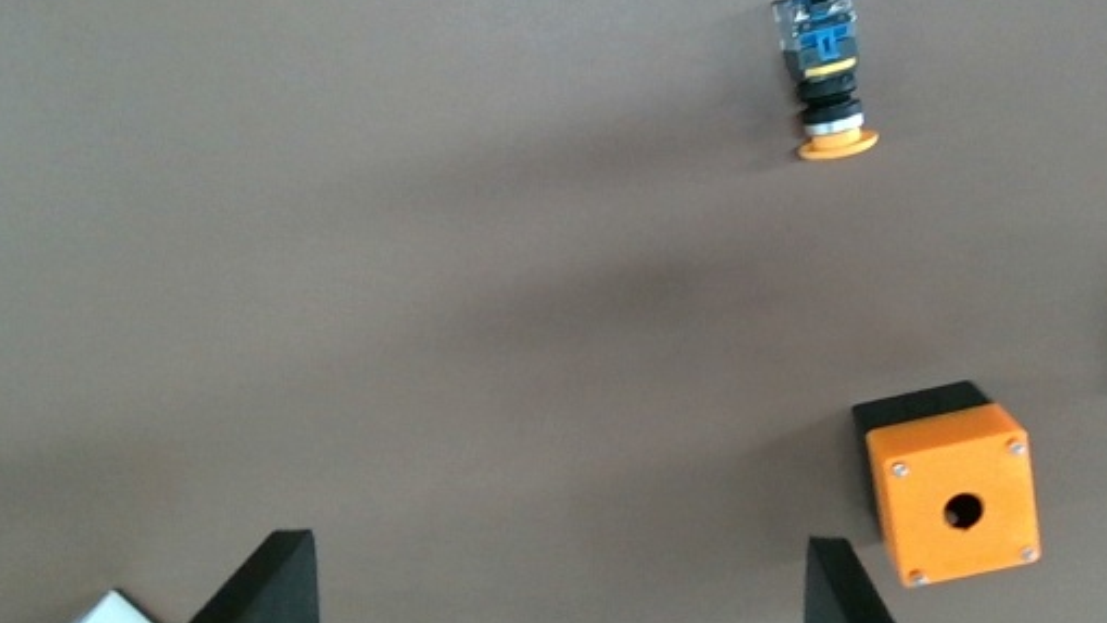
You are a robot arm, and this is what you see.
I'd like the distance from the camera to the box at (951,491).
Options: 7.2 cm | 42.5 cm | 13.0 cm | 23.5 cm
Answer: 42.5 cm
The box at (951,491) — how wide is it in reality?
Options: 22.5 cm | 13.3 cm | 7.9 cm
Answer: 7.9 cm
